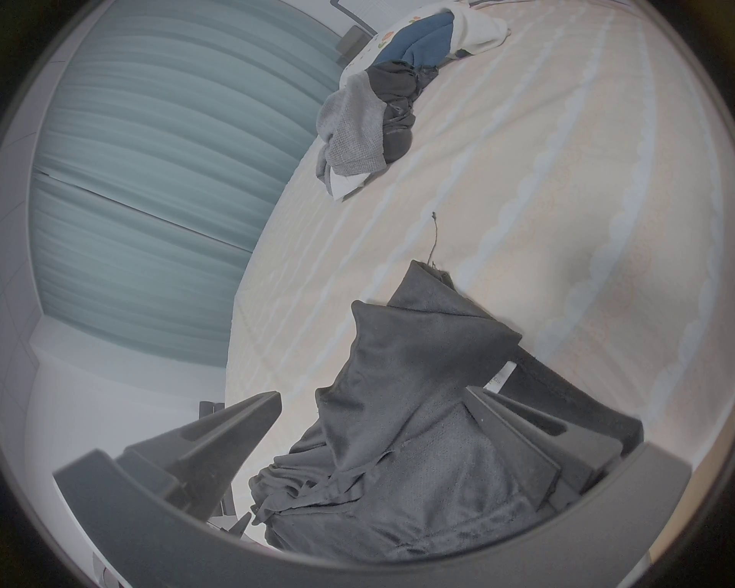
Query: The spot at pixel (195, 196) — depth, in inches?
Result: Roughly 39.1 inches
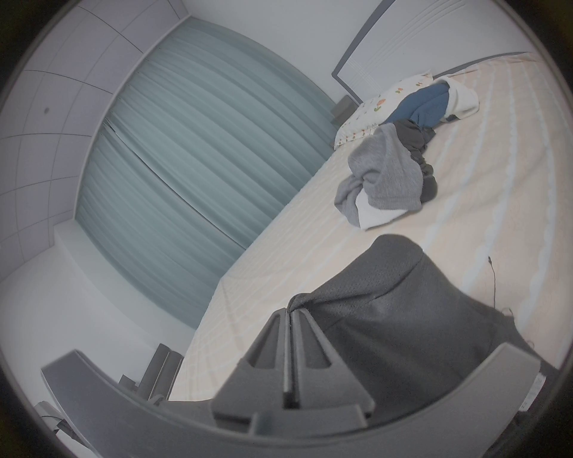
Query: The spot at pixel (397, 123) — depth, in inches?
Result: Roughly 9.9 inches
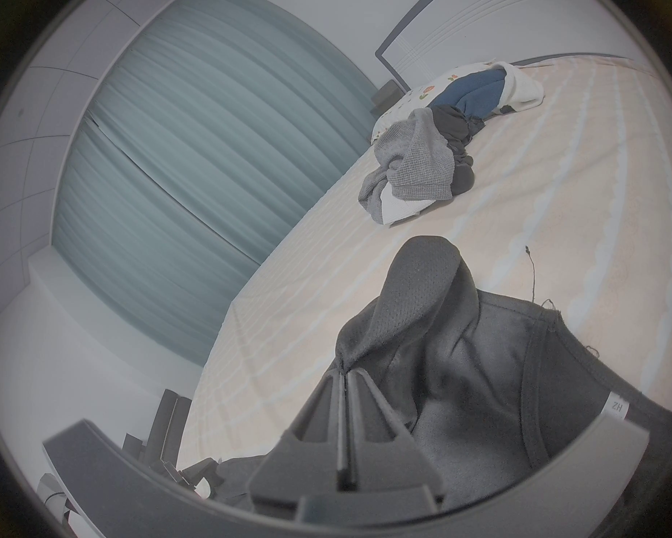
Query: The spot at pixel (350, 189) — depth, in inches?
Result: Roughly 27.4 inches
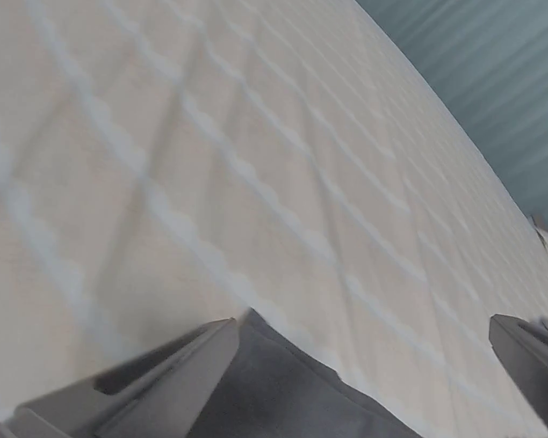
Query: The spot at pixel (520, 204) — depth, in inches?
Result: Roughly 48.0 inches
